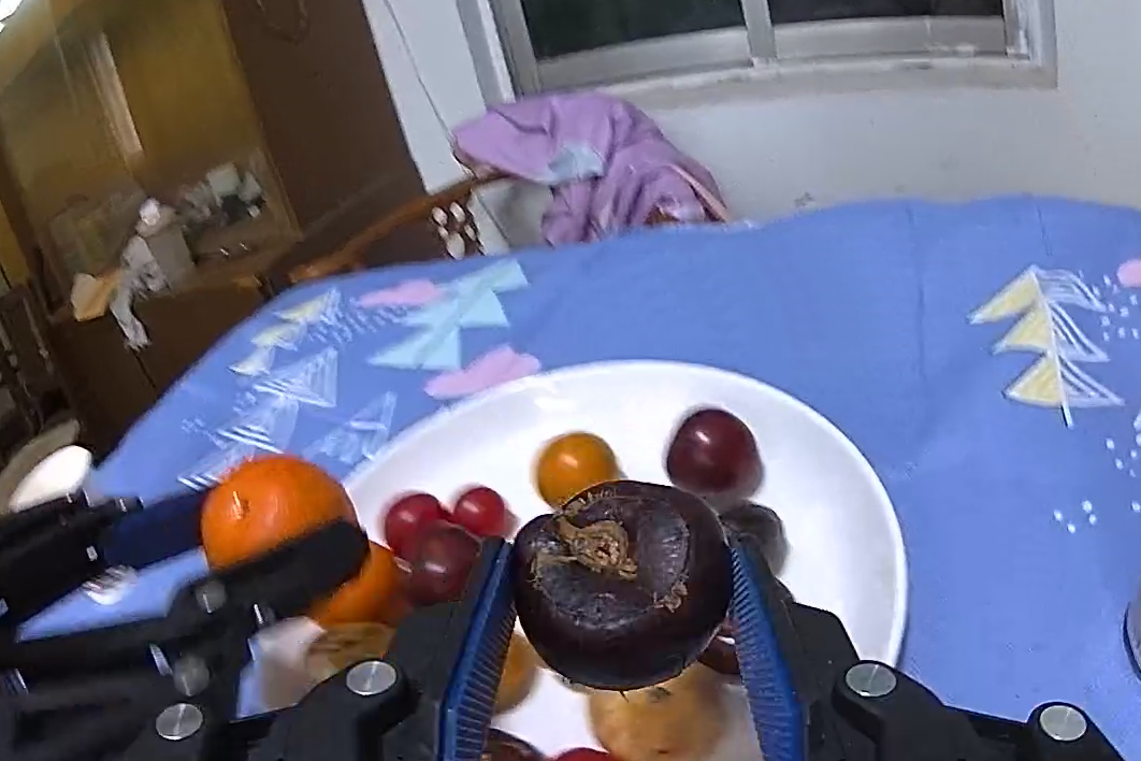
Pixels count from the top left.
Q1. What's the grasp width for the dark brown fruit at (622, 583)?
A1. approx. 38 mm

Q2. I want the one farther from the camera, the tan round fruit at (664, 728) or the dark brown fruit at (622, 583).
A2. the tan round fruit

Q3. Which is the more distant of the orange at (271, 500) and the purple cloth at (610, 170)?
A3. the purple cloth

